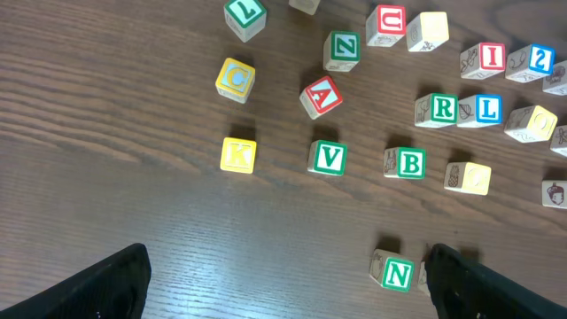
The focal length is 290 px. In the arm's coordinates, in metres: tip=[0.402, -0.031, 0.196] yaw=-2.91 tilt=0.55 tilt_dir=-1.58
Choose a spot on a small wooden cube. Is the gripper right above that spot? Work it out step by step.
Small wooden cube: pixel (532, 122)
Spot straight below the gripper: (255, 206)
Error right in the picture ~ 0.293 m
Error up in the picture ~ 0.091 m
Picture right, in the arm's axes = (cos(yaw), sin(yaw)) = (cos(-2.91), sin(-2.91)) = (-0.973, -0.230)
Picture up, in the arm's axes = (-sin(yaw), cos(yaw)) = (0.230, -0.973)
Move = error right * picture right + error up * picture up = 0.293 * (-0.973, -0.230) + 0.091 * (0.230, -0.973) = (-0.264, -0.156) m
Goal = tip + move = (0.402, -0.031) + (-0.264, -0.156) = (0.138, -0.187) m
Distance to move = sqrt((-0.264)**2 + (-0.156)**2) = 0.307 m
Lined up (within 0.02 m)? 0.307 >= 0.02, so no
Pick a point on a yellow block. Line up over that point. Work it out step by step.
Yellow block: pixel (239, 149)
Spot straight below the gripper: (255, 206)
Error right in the picture ~ -0.017 m
Error up in the picture ~ 0.054 m
Picture right, in the arm's axes = (cos(yaw), sin(yaw)) = (cos(-2.91), sin(-2.91)) = (-0.973, -0.230)
Picture up, in the arm's axes = (-sin(yaw), cos(yaw)) = (0.230, -0.973)
Move = error right * picture right + error up * picture up = -0.017 * (-0.973, -0.230) + 0.054 * (0.230, -0.973) = (0.029, -0.049) m
Goal = tip + move = (0.402, -0.031) + (0.029, -0.049) = (0.431, -0.080) m
Distance to move = sqrt(0.029**2 + (-0.049)**2) = 0.057 m
Lined up to begin with (within 0.02 m)? 0.057 >= 0.02, so no
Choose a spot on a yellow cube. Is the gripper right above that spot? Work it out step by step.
Yellow cube: pixel (236, 75)
Spot straight below the gripper: (255, 206)
Error right in the picture ~ -0.021 m
Error up in the picture ~ 0.123 m
Picture right, in the arm's axes = (cos(yaw), sin(yaw)) = (cos(-2.91), sin(-2.91)) = (-0.973, -0.230)
Picture up, in the arm's axes = (-sin(yaw), cos(yaw)) = (0.230, -0.973)
Move = error right * picture right + error up * picture up = -0.021 * (-0.973, -0.230) + 0.123 * (0.230, -0.973) = (0.049, -0.115) m
Goal = tip + move = (0.402, -0.031) + (0.049, -0.115) = (0.451, -0.146) m
Distance to move = sqrt(0.049**2 + (-0.115)**2) = 0.125 m
Lined up (within 0.02 m)? 0.125 >= 0.02, so no
